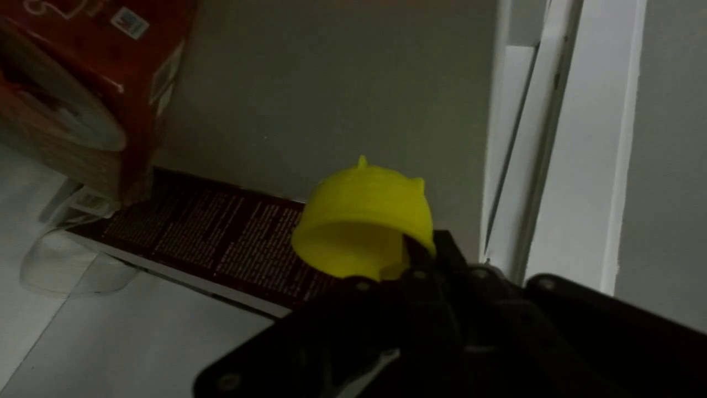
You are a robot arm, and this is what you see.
What's the camera's distance to the yellow bowl at (365, 190)? -> Somewhere near 145 mm.
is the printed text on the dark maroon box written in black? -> no, the text on the maroon box is light colored, not black.
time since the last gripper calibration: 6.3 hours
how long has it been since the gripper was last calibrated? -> it's been 6.3 hours since the last gripper calibration.
Could you work out the distance between the yellow bowl at (365, 190) and the spot at pixel (445, 214)? -> approx 113 mm
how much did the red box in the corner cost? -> i can't tell what it cost from the photo.
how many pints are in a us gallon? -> 8 pints
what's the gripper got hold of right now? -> it's holding a small yellow cup-shaped thing with little pointy bumps on it.
